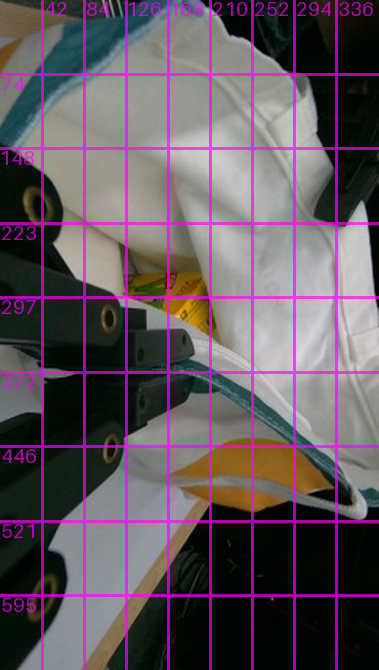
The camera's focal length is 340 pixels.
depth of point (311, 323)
about 23.3 cm
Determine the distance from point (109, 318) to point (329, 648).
about 117.8 cm
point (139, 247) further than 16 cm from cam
yes
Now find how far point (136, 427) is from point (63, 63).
about 13.3 cm
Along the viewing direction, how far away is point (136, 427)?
about 7.9 cm
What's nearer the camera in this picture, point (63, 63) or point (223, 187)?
point (63, 63)
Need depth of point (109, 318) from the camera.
about 7.3 cm
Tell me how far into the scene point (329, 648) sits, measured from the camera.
about 85.9 cm
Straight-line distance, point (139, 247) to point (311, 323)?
about 14.1 cm
